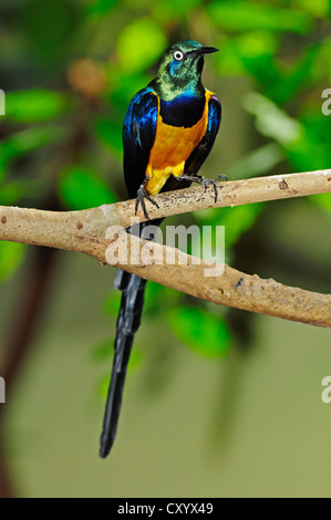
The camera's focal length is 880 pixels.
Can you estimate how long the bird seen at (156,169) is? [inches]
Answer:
approximately 12.8 in
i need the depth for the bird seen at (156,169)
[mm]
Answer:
approximately 690 mm
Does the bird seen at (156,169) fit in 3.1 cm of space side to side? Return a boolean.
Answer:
false
